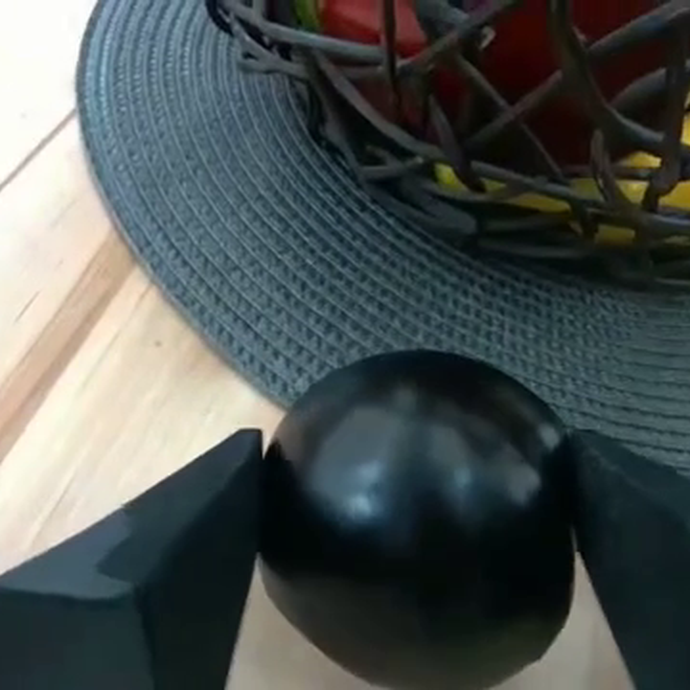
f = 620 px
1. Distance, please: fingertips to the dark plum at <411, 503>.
About 0.7 inches from the dark plum at <411, 503>.
